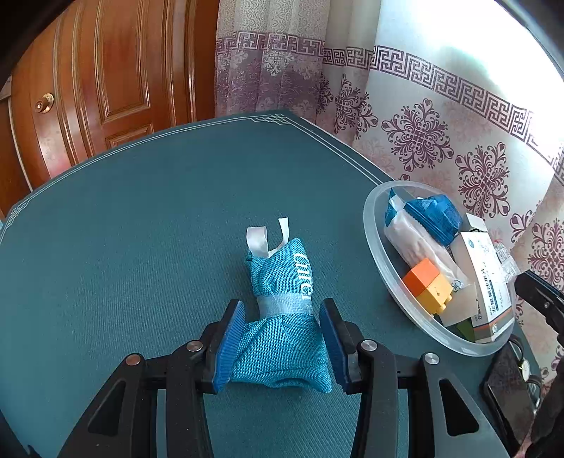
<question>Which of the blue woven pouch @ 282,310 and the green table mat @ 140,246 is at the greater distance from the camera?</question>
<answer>green table mat</answer>
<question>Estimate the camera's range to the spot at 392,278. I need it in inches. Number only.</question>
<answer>5.6</answer>
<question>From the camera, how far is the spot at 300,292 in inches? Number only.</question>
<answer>4.5</answer>
